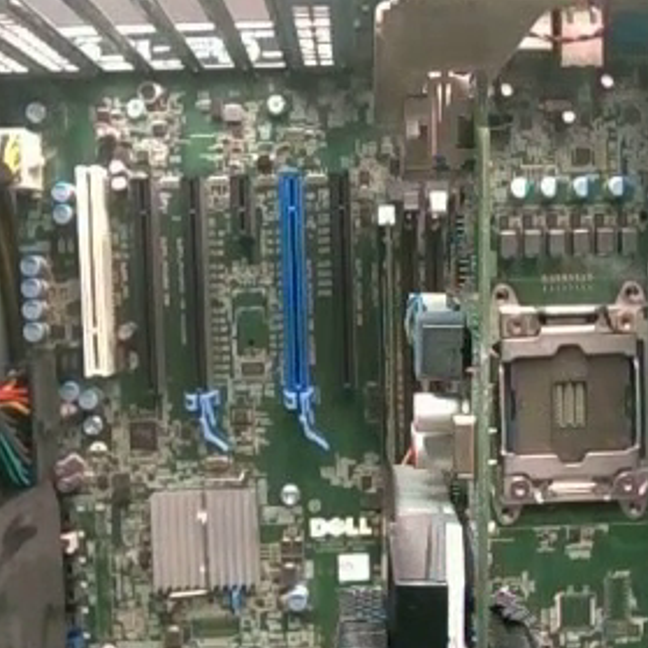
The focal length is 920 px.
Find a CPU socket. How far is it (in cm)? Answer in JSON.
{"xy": [579, 365], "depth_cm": 39.1}
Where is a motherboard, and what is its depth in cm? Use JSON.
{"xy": [254, 265], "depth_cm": 38.6}
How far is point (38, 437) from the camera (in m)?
0.36
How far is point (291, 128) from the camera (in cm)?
38.4
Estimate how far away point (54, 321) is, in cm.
38.2
